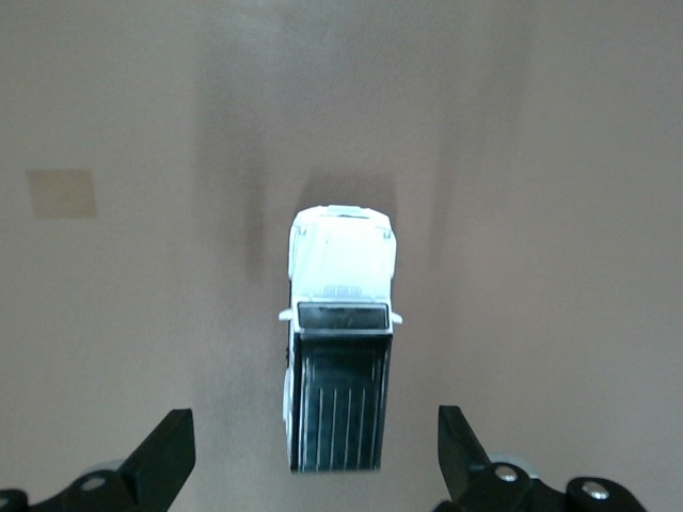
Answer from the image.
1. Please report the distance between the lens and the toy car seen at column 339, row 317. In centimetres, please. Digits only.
17.7
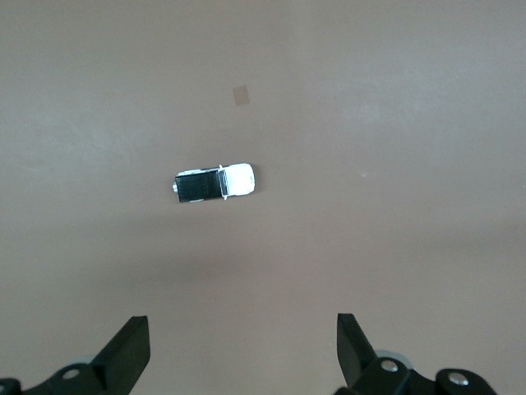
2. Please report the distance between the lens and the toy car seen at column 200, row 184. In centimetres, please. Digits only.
52.0
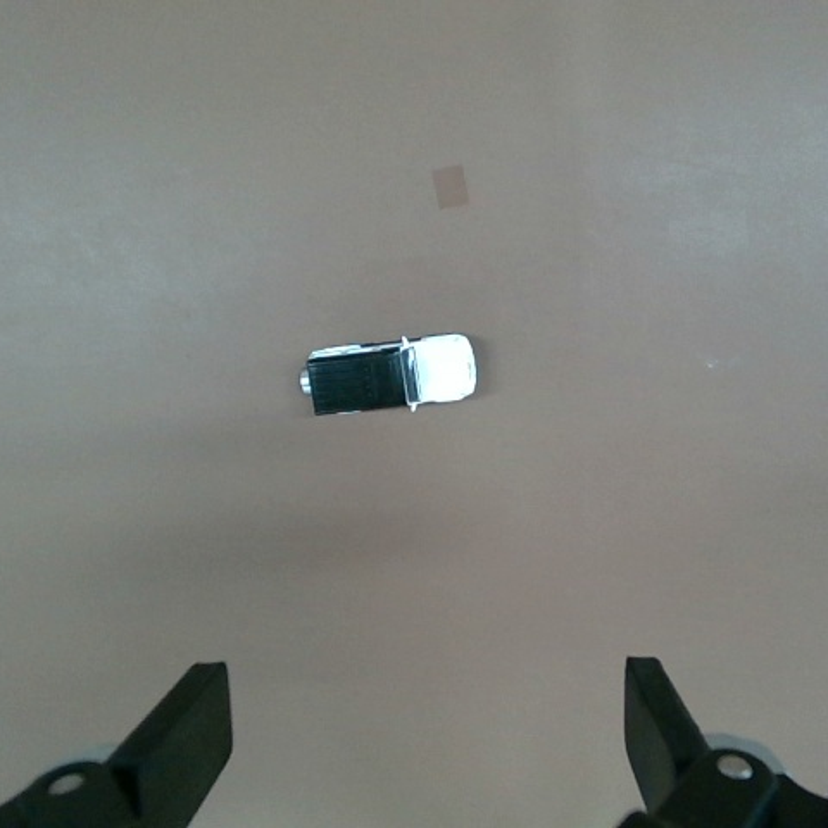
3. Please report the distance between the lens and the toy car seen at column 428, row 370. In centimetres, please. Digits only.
51.5
